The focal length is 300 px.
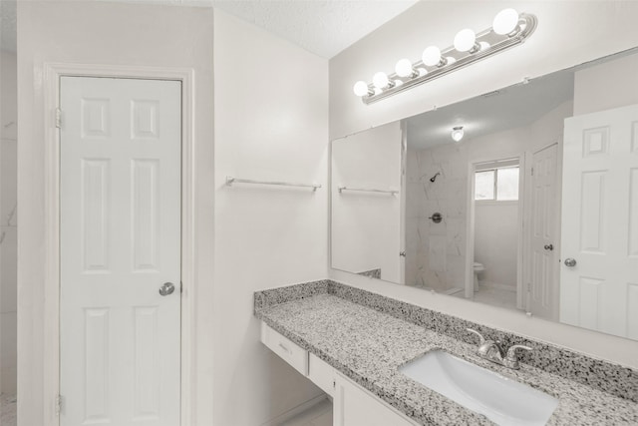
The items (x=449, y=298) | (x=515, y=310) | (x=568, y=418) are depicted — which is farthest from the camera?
(x=449, y=298)

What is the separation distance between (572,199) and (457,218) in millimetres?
445

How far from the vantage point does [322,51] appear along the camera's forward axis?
6.42 feet

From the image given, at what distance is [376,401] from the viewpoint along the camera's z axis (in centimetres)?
101

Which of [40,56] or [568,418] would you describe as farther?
[40,56]

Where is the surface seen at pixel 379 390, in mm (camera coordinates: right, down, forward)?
(196, 577, 971)

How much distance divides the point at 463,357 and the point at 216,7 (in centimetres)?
202

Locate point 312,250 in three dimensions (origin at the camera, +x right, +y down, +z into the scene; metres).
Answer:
(-0.04, 0.25, 2.00)

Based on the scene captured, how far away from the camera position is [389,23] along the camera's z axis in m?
1.65

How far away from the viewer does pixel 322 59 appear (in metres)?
2.03

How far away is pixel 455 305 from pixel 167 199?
1.54 m

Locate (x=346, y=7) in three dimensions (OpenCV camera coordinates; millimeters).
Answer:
(142, -1065, 1550)

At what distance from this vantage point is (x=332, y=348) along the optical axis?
48.6 inches

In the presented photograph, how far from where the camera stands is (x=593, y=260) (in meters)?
1.01

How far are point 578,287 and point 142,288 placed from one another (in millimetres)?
1917

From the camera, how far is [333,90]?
2.04m

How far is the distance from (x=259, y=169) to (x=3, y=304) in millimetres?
2093

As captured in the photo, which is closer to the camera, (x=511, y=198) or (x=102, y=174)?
(x=511, y=198)

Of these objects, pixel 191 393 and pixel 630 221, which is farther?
pixel 191 393

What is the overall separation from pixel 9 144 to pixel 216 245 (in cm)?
180

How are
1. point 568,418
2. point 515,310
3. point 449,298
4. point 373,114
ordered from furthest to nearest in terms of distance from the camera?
1. point 373,114
2. point 449,298
3. point 515,310
4. point 568,418

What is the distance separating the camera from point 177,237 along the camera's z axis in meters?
1.61

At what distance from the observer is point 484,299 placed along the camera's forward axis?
1289mm
